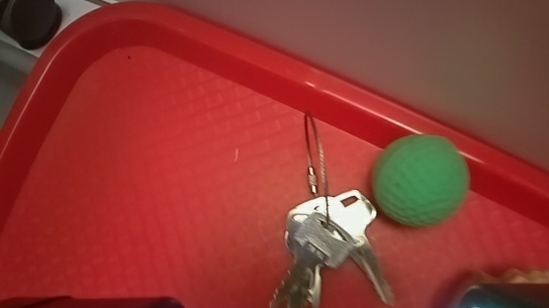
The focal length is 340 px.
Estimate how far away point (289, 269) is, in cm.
16.5
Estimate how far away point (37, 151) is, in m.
0.18
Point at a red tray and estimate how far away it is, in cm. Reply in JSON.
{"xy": [154, 148], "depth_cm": 17.5}
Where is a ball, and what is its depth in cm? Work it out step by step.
Location: (421, 174)
Edge pixels: (372, 180), (468, 180)
Size in pixels = 468 - 372 = 96 px
Physical size ≈ 4.1 cm
Depth = focal length · physical size / size in pixels = 340 · 4.1 / 96 = 14.5 cm
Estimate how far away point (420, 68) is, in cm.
16.3
